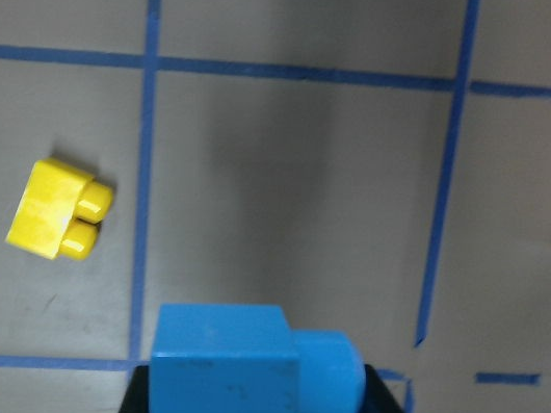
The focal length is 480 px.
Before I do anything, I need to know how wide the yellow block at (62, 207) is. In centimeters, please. ~6 centimeters
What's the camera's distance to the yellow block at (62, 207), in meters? ~0.34 meters
